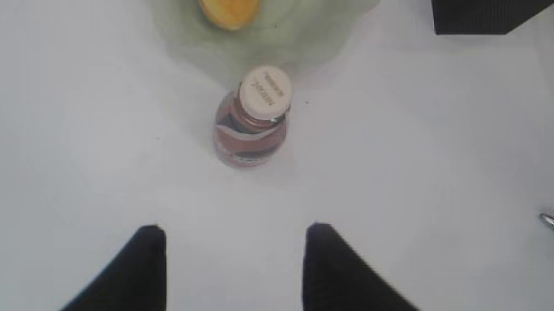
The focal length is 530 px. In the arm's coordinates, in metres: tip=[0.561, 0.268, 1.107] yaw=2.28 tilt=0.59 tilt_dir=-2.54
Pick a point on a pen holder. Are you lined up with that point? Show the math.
Pen holder: pixel (476, 1)
Where the gripper would land: (200, 248)
Offset right in the picture ≈ 0.224 m
Offset up in the picture ≈ 0.204 m
Picture right, in the arm's axes = (cos(yaw), sin(yaw)) = (cos(2.28), sin(2.28)) = (-0.651, 0.759)
Picture up, in the arm's axes = (-sin(yaw), cos(yaw)) = (-0.759, -0.651)
Move = offset right × picture right + offset up × picture up = 0.224 × (-0.651, 0.759) + 0.204 × (-0.759, -0.651) = (-0.301, 0.037) m
Goal = tip + move = (0.561, 0.268) + (-0.301, 0.037) = (0.260, 0.305) m
Distance to move = √((-0.301)² + 0.037²) = 0.303 m
Lined up (within 0.02 m)? 0.303 ≥ 0.02, so no
